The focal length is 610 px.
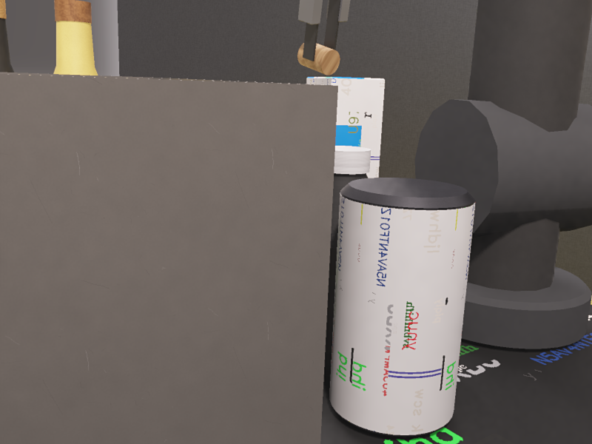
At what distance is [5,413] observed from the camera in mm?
219

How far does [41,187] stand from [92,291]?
4.2 centimetres

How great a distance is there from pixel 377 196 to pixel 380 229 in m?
0.01

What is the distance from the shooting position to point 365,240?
283 millimetres

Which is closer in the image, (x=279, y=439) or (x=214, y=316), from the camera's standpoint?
(x=214, y=316)

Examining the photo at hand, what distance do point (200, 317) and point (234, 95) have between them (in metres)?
0.09

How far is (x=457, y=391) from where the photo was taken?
351mm

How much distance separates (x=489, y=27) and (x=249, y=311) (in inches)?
10.45

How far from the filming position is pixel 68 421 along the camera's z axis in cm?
23.0

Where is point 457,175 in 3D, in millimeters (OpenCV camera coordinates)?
(110, -32, 415)

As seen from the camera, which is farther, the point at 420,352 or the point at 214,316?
the point at 420,352

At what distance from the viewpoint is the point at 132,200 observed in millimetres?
222

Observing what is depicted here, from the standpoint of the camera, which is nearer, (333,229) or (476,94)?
(333,229)

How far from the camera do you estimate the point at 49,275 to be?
0.21 metres

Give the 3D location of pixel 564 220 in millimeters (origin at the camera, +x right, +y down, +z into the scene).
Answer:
(186, -1, 422)

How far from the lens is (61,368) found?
22.4 centimetres

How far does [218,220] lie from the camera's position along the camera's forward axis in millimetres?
239
